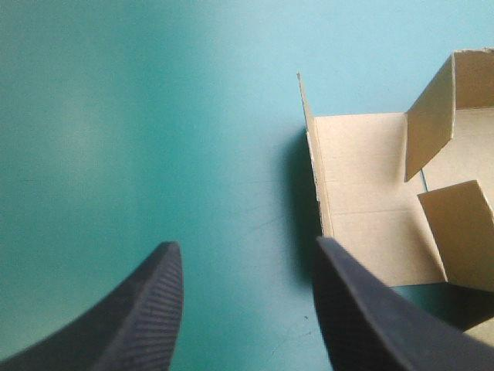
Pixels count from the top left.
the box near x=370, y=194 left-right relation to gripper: right
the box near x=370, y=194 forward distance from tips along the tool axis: 25 cm
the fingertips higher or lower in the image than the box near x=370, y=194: lower
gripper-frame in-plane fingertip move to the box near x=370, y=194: right 13 cm / down 9 cm
